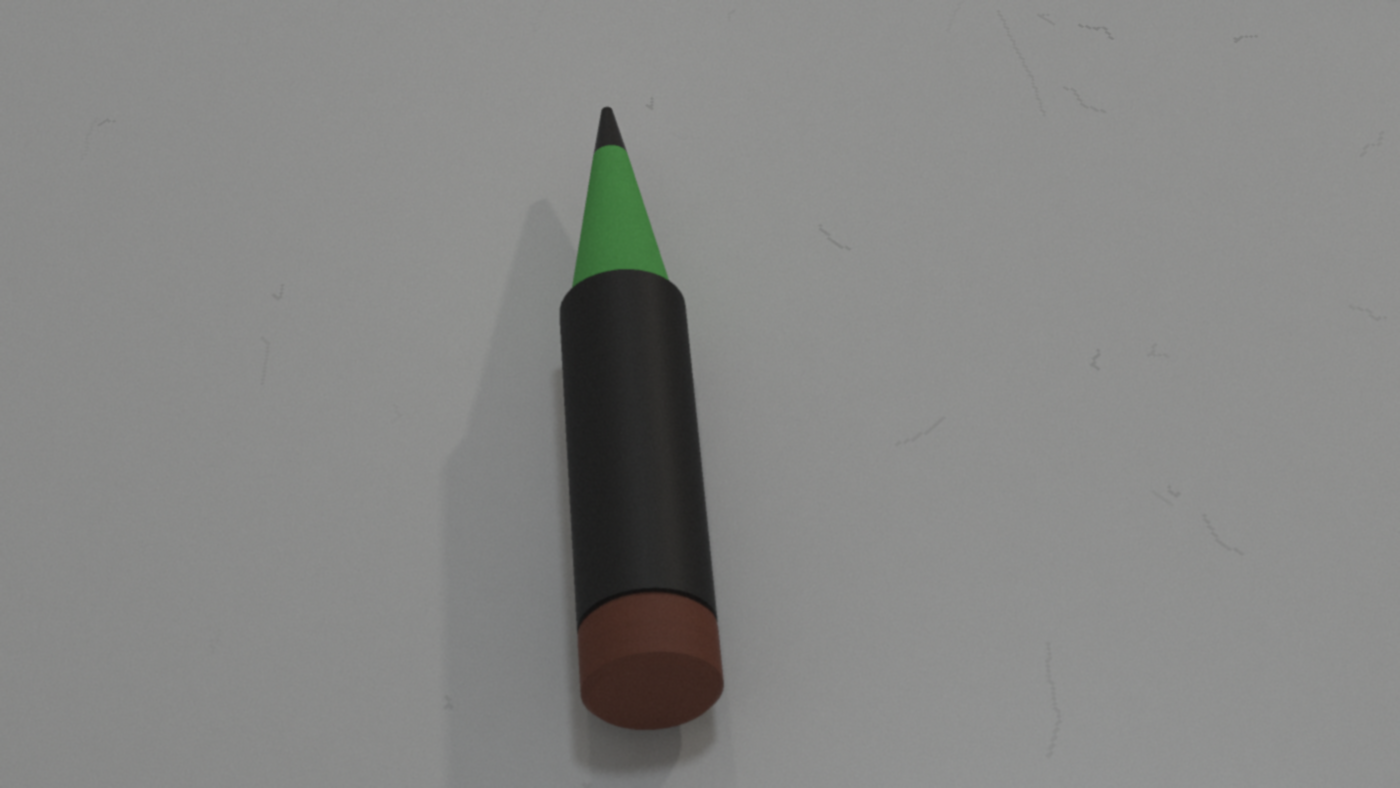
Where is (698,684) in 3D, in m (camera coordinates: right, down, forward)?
(0.000, 0.035, 0.278)

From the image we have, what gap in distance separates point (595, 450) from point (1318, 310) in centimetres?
10.7

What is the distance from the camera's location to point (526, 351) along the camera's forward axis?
12.81 inches

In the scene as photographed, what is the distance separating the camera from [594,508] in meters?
0.289

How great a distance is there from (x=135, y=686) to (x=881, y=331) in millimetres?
112

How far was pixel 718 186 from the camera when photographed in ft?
1.127

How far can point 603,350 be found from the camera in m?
0.303

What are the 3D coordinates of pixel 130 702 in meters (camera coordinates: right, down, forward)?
(-0.072, 0.039, 0.292)

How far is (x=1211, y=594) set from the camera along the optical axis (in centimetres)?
29.6

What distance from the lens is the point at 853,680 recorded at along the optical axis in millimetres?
290

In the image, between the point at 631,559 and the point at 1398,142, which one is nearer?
the point at 631,559

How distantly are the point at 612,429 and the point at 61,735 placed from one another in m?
0.079

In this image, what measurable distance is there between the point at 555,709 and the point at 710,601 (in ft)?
0.081

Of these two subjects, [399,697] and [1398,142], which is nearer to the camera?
[399,697]

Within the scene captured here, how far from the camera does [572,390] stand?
0.303m

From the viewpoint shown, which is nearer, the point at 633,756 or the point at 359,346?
the point at 633,756

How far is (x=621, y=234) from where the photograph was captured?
318mm

